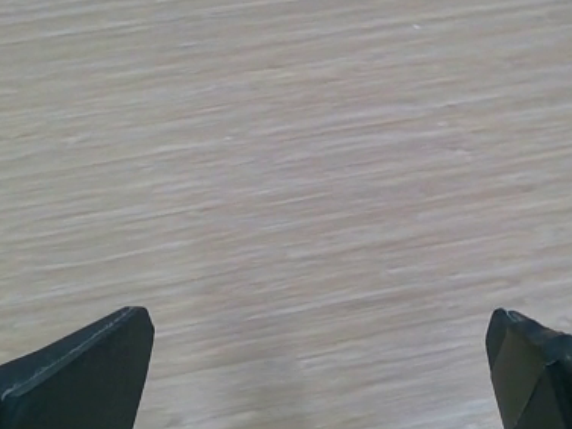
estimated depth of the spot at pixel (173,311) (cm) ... 35.3
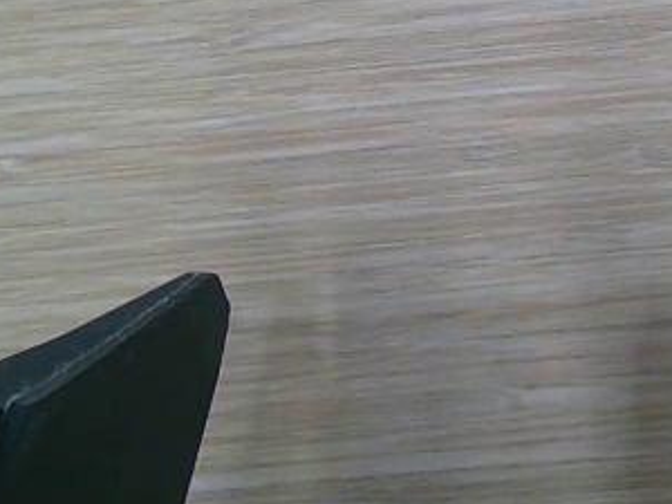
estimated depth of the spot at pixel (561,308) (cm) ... 17.8
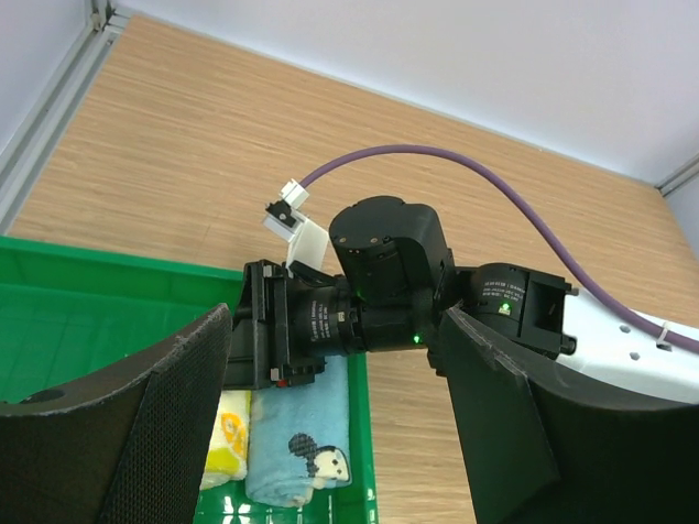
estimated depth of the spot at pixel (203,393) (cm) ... 11.7
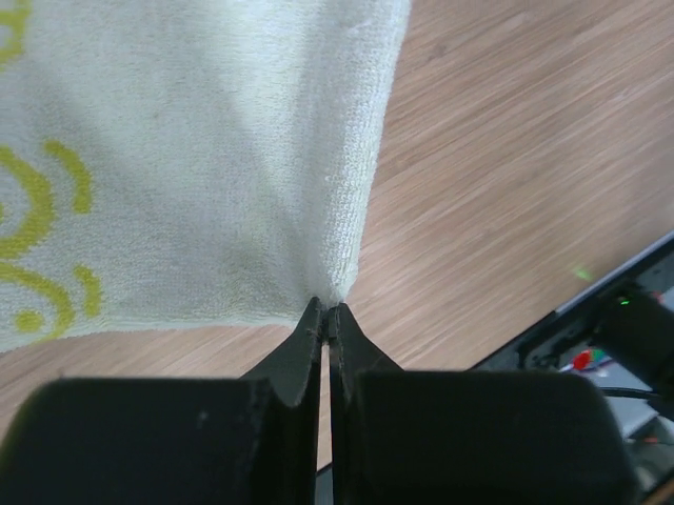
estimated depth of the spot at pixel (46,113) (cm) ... 11.0
